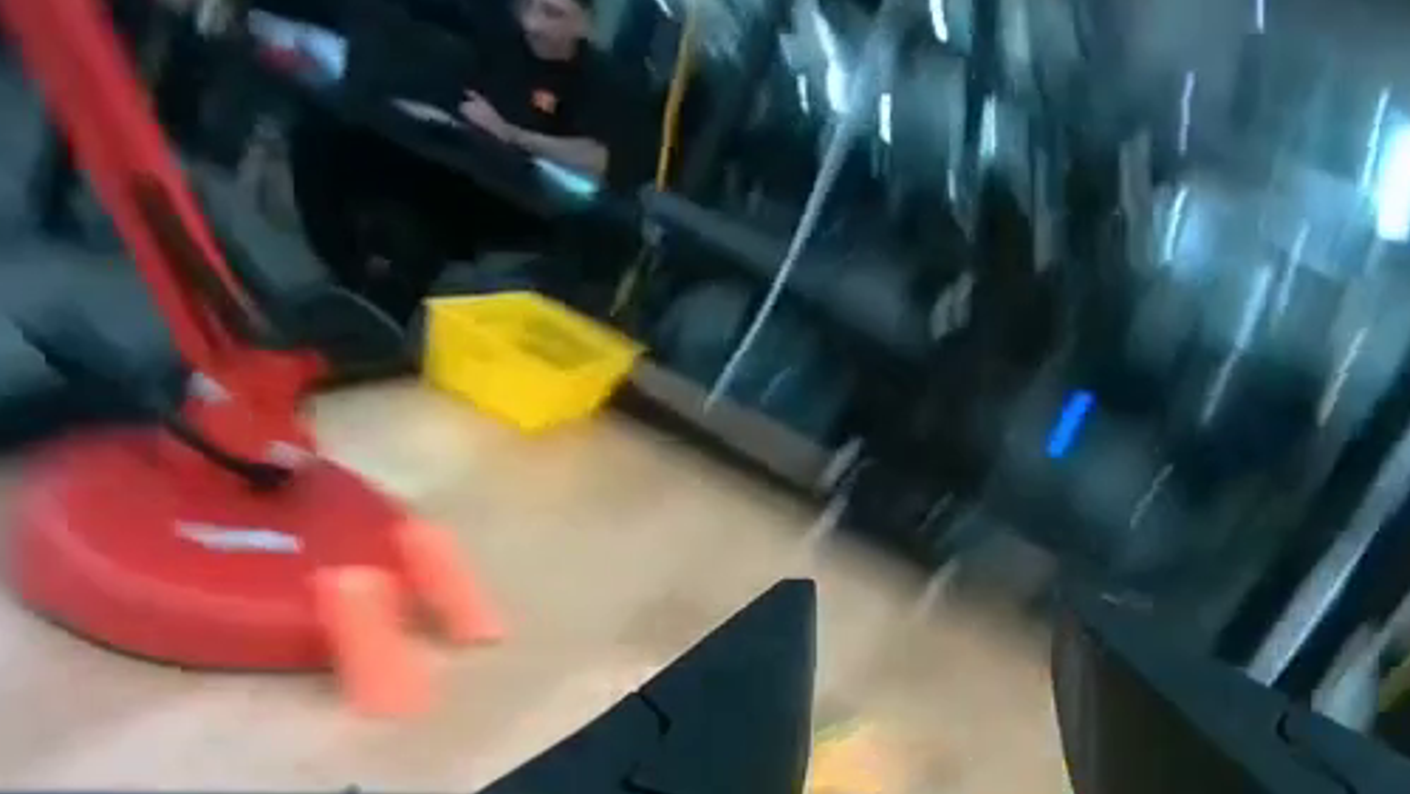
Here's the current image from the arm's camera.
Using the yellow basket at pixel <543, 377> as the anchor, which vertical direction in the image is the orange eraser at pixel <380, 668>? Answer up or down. down
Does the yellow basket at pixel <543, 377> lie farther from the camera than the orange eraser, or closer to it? farther
